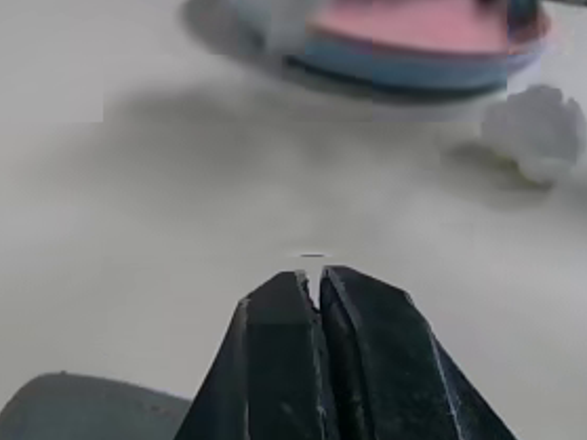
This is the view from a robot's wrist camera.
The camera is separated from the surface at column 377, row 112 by forty-four centimetres.
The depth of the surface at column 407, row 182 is thirty-eight centimetres.
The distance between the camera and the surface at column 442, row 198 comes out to thirty-seven centimetres.
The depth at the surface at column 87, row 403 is eighteen centimetres.
